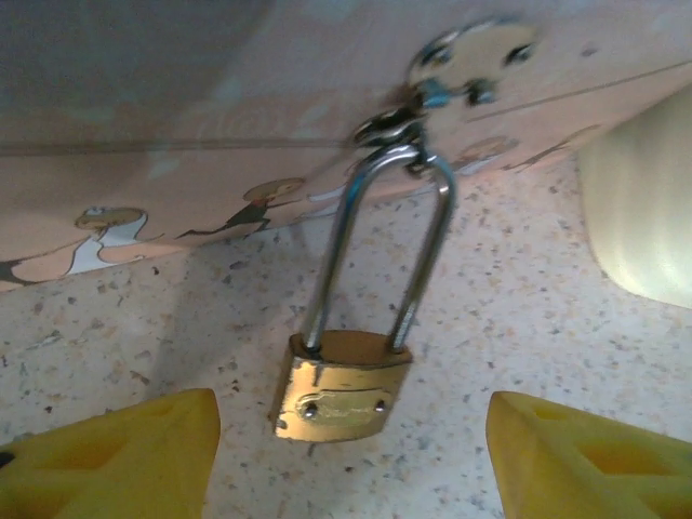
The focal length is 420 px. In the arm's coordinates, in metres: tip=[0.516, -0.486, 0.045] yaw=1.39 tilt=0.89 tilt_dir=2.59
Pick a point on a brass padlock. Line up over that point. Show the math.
Brass padlock: pixel (341, 390)
Where the gripper would land: (343, 413)
Offset right in the picture ≈ -0.002 m
Offset up in the picture ≈ 0.005 m
Picture right, in the arm's axes = (cos(yaw), sin(yaw)) = (cos(1.39), sin(1.39)) = (0.180, 0.984)
Picture up, in the arm's axes = (-sin(yaw), cos(yaw)) = (-0.984, 0.180)
Move = offset right * picture right + offset up * picture up = -0.002 * (0.180, 0.984) + 0.005 * (-0.984, 0.180) = (-0.005, -0.001) m
Goal = tip + move = (0.516, -0.486) + (-0.005, -0.001) = (0.511, -0.487) m
Distance to move = sqrt((-0.005)^2 + (-0.001)^2) = 0.005 m
Lined up to begin with (within 0.02 m)? 0.005 < 0.02, so yes
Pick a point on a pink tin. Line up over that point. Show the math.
Pink tin: pixel (163, 162)
Where the gripper would land: (343, 413)
Offset right in the picture ≈ -0.044 m
Offset up in the picture ≈ 0.035 m
Picture right, in the arm's axes = (cos(yaw), sin(yaw)) = (cos(1.39), sin(1.39)) = (0.180, 0.984)
Picture up, in the arm's axes = (-sin(yaw), cos(yaw)) = (-0.984, 0.180)
Move = offset right * picture right + offset up * picture up = -0.044 * (0.180, 0.984) + 0.035 * (-0.984, 0.180) = (-0.042, -0.037) m
Goal = tip + move = (0.516, -0.486) + (-0.042, -0.037) = (0.474, -0.523) m
Distance to move = sqrt((-0.042)^2 + (-0.037)^2) = 0.056 m
Lined up to begin with (within 0.02 m)? 0.056 >= 0.02, so no
